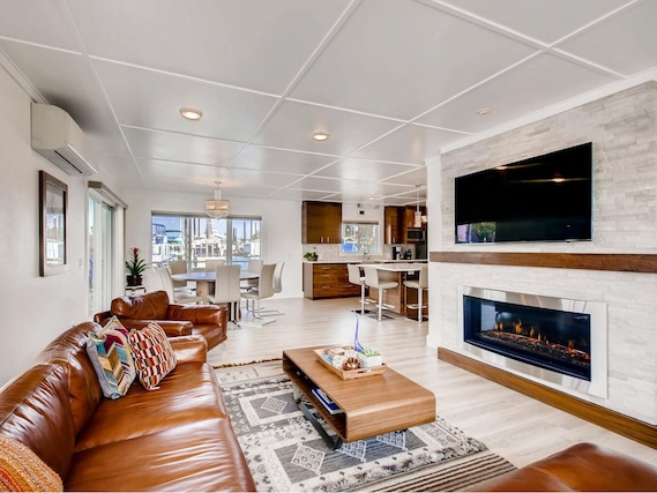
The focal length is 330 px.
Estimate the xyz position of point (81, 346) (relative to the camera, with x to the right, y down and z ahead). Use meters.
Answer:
(-1.39, 0.56, 1.78)

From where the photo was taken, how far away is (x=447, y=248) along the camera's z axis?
389 centimetres

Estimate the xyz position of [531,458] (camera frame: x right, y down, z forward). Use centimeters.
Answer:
(122, 128, 202)

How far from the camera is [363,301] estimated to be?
6362 mm

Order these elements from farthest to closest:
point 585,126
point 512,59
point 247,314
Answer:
point 247,314
point 585,126
point 512,59

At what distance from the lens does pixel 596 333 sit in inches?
98.5

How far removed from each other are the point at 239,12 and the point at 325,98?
1030mm

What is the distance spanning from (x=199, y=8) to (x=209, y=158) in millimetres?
2827

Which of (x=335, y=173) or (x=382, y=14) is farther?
(x=335, y=173)

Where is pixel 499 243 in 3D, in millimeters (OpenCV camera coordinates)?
(1658, -34, 3256)

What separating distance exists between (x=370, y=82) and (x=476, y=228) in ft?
6.49

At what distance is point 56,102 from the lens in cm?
250

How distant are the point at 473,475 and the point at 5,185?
330cm

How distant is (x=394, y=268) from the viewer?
5.95m

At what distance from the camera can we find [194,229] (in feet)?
23.9

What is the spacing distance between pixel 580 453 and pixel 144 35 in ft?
9.46

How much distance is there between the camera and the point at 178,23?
165 centimetres

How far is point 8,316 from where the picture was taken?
2.02m

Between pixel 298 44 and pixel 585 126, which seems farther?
pixel 585 126

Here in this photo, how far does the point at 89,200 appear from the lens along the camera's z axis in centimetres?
426

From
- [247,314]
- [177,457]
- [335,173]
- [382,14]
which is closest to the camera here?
[177,457]

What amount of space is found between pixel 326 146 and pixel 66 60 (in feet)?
7.73
